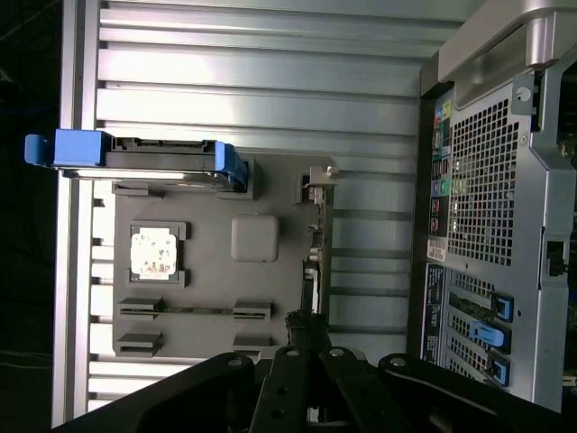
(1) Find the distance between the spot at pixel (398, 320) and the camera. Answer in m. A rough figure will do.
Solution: 0.37 m
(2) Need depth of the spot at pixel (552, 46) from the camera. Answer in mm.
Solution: 197 mm
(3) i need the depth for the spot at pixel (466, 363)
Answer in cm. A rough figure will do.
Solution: 29 cm
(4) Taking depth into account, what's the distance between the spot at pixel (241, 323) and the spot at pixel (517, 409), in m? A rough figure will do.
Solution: 0.30 m
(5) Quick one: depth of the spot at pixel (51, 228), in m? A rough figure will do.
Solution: 1.20 m
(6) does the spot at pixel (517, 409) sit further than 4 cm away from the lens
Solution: yes
